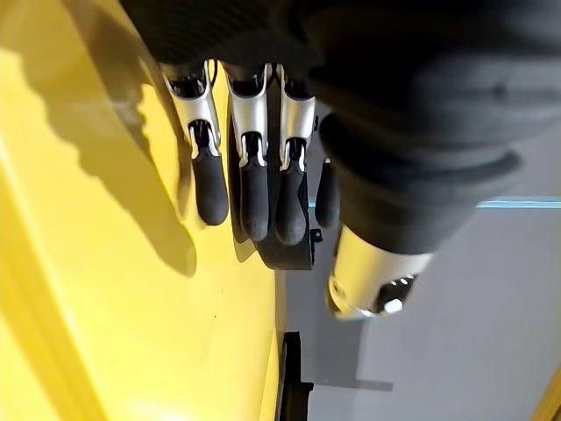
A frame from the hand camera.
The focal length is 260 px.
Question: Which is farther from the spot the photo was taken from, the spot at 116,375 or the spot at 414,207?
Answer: spot at 116,375

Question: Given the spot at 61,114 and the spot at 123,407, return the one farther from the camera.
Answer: spot at 123,407

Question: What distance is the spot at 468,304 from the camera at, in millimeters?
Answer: 882

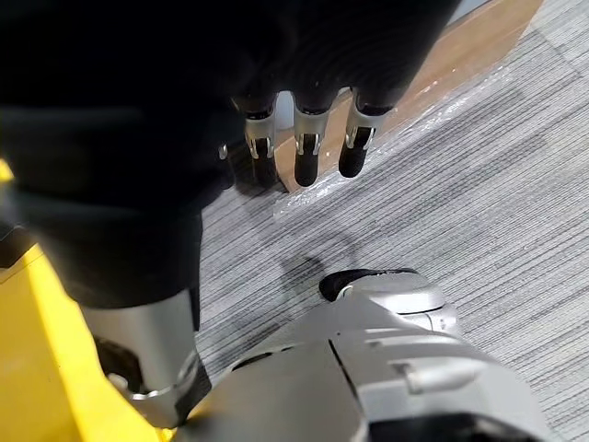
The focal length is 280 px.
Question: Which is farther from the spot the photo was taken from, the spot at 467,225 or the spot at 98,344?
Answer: spot at 467,225

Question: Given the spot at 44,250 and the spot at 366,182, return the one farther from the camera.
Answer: spot at 366,182

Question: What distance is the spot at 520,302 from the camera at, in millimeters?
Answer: 496

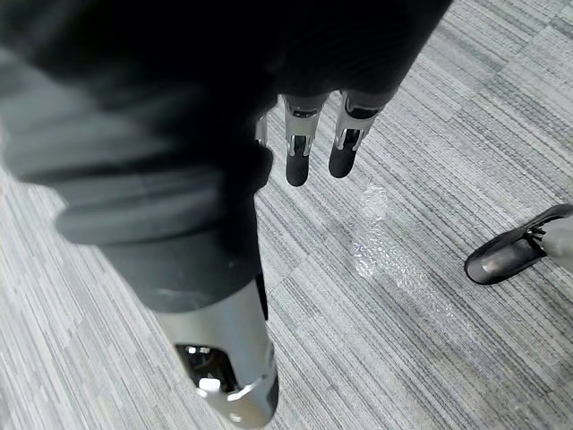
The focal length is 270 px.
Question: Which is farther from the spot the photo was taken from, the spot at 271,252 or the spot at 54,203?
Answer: spot at 54,203

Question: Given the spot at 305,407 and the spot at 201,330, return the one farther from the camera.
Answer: spot at 305,407

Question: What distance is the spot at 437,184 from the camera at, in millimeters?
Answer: 545

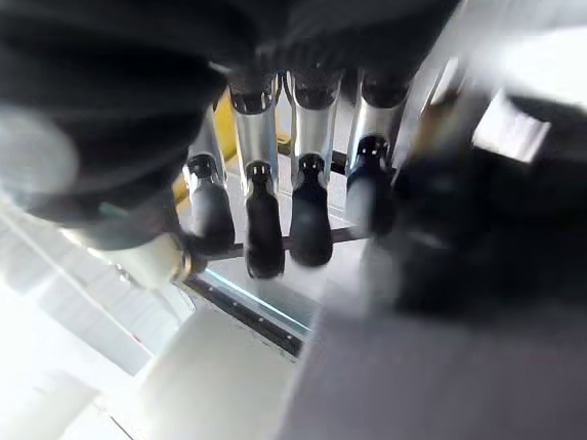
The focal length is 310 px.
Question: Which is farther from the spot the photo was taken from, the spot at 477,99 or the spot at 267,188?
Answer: spot at 477,99

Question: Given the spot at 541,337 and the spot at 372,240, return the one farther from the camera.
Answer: spot at 372,240

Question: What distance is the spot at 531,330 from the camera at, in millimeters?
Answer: 106

